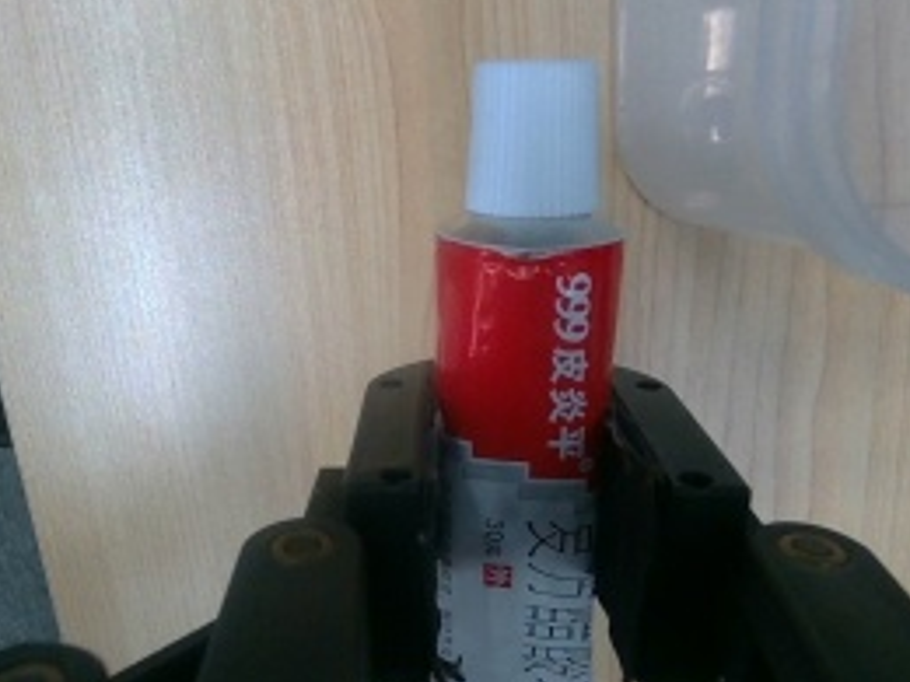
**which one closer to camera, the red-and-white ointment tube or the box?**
The red-and-white ointment tube

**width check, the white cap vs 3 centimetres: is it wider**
No

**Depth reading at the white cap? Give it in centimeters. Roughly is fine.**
8 centimetres

